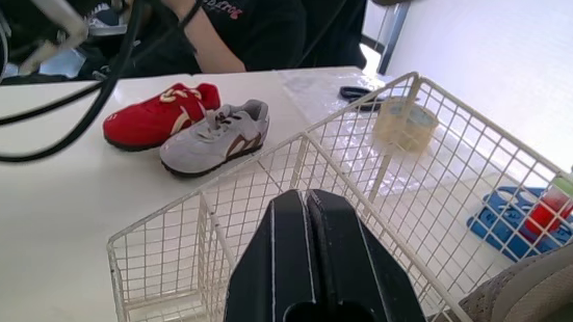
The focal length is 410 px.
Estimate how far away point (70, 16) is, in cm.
20.7
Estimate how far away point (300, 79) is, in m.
0.800
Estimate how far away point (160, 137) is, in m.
0.540
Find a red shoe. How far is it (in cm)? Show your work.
Pixel: (139, 127)
Edge pixels: (109, 142), (217, 91)
Apparent size = sqrt((217 - 109)**2 + (142 - 91)**2) = 119 px
Physical size ~ 16.4 cm
Distance from the camera = focal length * physical size / apparent size = 410 * 16.4 / 119 = 56.5 cm
